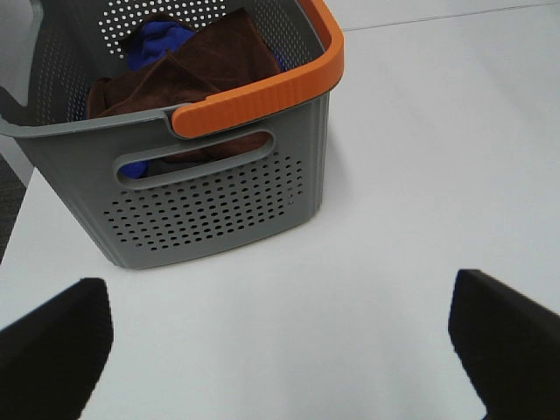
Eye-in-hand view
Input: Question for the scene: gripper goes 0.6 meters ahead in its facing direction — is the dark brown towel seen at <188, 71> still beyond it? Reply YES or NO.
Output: NO
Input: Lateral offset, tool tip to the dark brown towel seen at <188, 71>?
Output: 9.7 centimeters to the left, approximately.
